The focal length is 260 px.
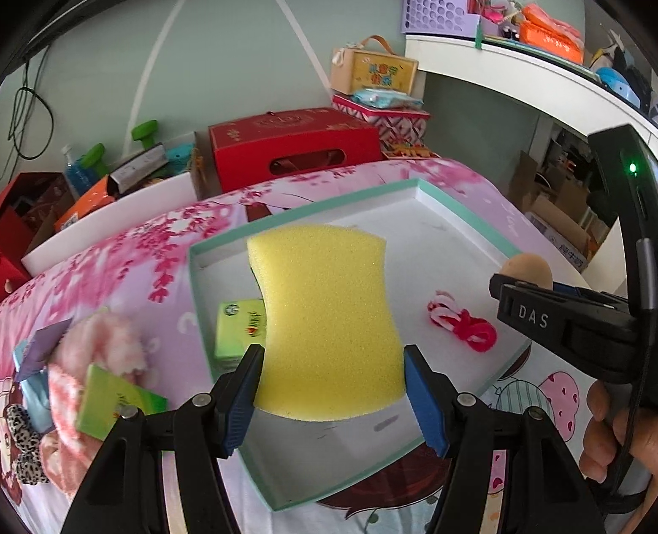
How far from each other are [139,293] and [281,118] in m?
0.482

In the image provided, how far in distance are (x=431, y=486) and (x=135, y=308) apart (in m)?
0.292

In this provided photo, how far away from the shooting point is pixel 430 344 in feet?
0.598

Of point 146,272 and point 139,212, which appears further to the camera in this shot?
point 139,212

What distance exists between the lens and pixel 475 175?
1.302 feet

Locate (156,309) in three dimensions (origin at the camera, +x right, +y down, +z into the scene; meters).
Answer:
(-0.164, 0.037, 0.204)

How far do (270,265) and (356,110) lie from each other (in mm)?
568

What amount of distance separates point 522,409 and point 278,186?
379 mm

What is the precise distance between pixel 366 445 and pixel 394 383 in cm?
7.3

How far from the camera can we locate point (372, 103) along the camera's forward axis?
49.9 cm

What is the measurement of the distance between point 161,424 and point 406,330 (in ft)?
0.576

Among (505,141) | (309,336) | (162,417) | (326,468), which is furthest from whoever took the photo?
(505,141)

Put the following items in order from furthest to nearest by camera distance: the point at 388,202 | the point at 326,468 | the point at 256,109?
the point at 256,109 → the point at 388,202 → the point at 326,468

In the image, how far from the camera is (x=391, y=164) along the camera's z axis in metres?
0.407

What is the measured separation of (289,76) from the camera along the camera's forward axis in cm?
53.8

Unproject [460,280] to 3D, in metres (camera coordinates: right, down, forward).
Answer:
(0.126, 0.011, 0.228)

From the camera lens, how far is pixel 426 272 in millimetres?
234

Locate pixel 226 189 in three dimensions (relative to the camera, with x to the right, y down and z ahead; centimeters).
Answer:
(-17.3, -13.4, 40.5)

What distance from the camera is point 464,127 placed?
878 mm

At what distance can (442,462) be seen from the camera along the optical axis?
0.121 metres

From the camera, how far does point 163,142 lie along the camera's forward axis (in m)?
0.501

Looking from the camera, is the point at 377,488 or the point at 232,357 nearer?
the point at 377,488

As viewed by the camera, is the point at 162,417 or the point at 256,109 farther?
the point at 256,109
